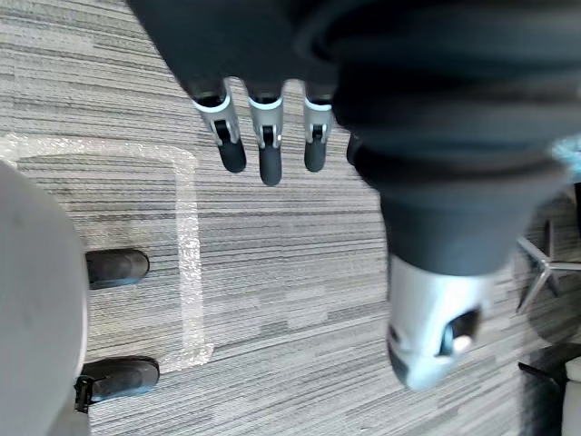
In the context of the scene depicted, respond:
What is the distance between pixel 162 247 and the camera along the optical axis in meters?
0.518

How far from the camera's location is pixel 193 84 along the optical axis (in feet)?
0.271

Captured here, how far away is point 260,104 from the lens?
122mm

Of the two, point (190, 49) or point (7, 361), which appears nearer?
point (190, 49)

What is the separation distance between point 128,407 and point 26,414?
43.9cm

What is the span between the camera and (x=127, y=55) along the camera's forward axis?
0.509m

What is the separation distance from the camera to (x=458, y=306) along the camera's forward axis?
0.062 meters

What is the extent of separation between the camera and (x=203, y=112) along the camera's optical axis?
122 mm

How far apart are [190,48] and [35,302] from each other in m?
0.163

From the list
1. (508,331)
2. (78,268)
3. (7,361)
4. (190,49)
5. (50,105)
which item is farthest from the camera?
(508,331)

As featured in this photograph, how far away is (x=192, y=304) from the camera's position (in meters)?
0.536

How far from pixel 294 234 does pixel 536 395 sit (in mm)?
1339

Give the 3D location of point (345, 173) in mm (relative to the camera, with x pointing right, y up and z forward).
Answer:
(127, 141, 731)

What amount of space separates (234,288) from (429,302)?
0.547 m

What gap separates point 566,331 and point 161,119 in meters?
1.882

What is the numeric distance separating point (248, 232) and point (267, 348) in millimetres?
257

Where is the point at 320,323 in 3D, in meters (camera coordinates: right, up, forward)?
(0.056, -0.236, 0.667)

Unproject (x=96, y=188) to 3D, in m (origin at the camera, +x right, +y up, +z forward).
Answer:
(-0.349, 0.067, 0.477)

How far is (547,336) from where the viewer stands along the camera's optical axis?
1217 millimetres

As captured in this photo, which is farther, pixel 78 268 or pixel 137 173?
pixel 137 173

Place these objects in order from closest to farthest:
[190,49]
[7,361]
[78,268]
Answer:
[190,49]
[7,361]
[78,268]

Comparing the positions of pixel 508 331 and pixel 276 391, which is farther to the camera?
pixel 508 331

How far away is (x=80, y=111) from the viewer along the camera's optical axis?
0.472 meters
